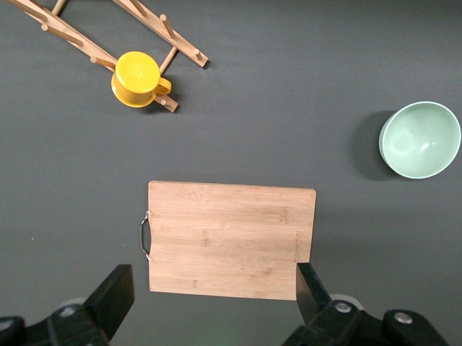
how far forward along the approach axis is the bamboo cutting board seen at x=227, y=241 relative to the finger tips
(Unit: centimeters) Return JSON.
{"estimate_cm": 40.1}
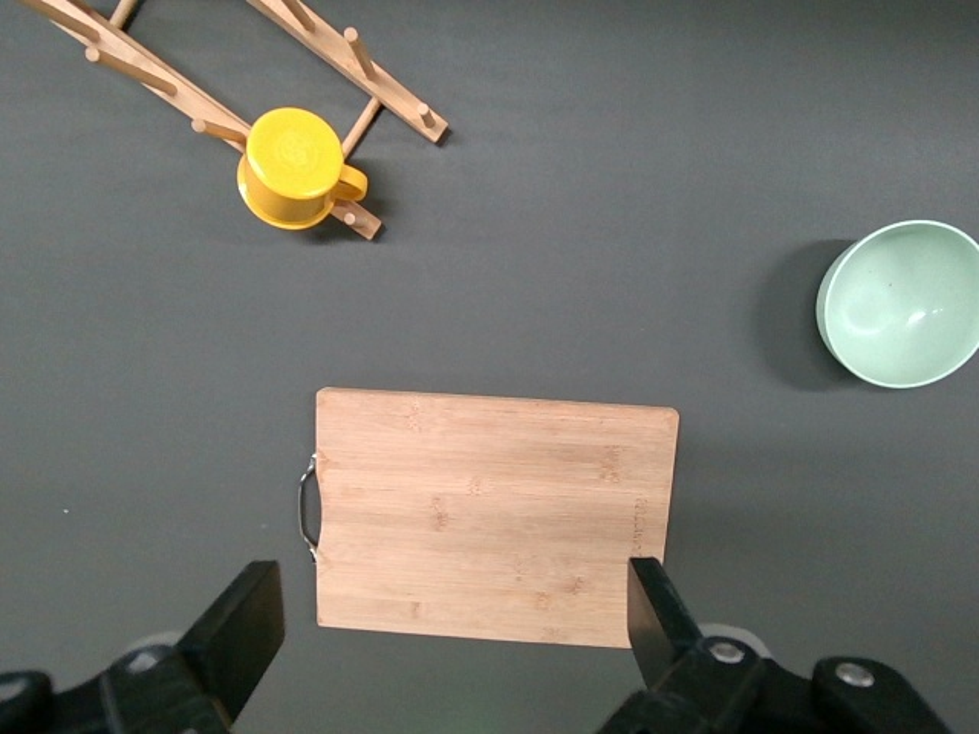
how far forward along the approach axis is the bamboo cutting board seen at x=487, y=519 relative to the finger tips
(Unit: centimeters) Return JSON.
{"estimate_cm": 38.9}
